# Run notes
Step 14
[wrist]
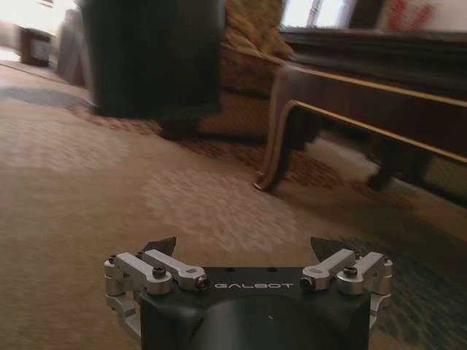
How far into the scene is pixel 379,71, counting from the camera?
59.3 cm.
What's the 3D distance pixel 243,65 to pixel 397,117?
75.7 cm.
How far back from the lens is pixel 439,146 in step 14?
50.9 cm.
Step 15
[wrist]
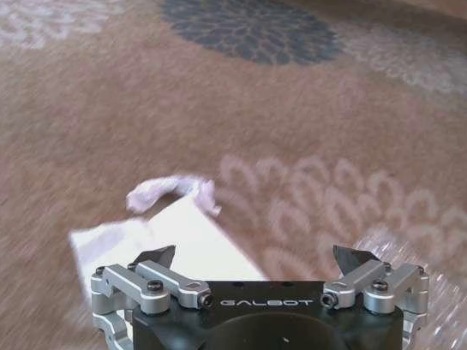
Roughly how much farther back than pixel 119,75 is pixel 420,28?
40.6 cm.
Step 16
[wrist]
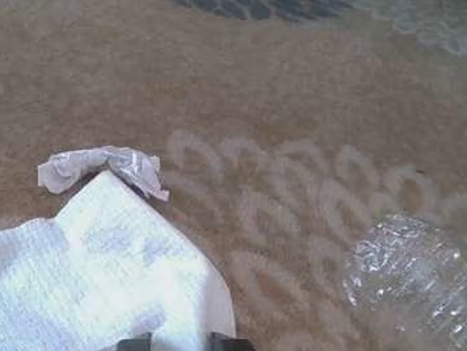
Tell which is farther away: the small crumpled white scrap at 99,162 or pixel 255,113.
Pixel 255,113.
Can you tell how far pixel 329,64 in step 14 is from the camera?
69.5 cm.
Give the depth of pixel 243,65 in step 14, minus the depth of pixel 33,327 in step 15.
96.8 cm.
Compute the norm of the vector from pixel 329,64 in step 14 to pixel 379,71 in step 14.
13.6 cm.
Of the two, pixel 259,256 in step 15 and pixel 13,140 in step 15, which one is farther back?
Pixel 13,140 in step 15.
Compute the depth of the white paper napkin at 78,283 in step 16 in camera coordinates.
24.6 cm.
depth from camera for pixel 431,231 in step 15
33.4 cm.
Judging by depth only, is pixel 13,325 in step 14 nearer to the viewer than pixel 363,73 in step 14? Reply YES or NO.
YES.
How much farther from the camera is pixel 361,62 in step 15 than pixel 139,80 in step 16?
18.7 cm.
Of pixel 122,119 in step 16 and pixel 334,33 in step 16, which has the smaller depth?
Pixel 122,119 in step 16.
